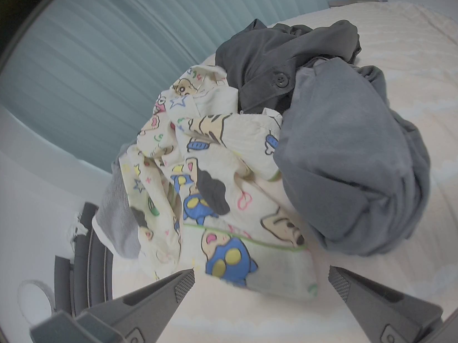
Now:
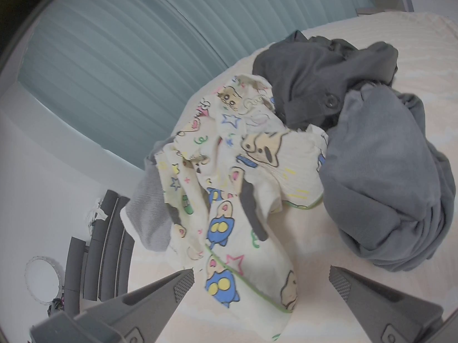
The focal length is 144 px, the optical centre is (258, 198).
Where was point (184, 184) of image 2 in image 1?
[146, 185]
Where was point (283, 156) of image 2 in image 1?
[227, 139]
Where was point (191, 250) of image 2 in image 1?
[159, 253]
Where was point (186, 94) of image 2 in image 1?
[157, 95]
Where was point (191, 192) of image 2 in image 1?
[154, 192]
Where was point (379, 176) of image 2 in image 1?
[333, 147]
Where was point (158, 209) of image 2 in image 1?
[127, 213]
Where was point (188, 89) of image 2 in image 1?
[158, 90]
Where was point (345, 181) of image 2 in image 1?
[295, 159]
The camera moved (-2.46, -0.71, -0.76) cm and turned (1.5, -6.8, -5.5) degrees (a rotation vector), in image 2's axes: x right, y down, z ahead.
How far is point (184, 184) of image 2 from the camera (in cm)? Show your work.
Same point in image 1: (146, 185)
Lens distortion: too large to triangulate
Estimated depth ≈ 18.5 cm
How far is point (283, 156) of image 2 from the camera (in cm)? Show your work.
Same point in image 1: (227, 139)
Lens distortion: small
Corrected for the turn = (227, 139) rotated by (-1.5, 6.8, 5.5) degrees = (250, 142)
Shift in x = 250 - 283 = -33 px
Pixels from centre = 250 - 258 = -8 px
Depth = (focal length * move right - pixels from centre * move ahead) / shift = (144 * (-2.46) - (-8) * (-0.76)) / (-33) = (-354.24 - 6.08) / (-33) = -360.32 / (-33) = 10.9 cm
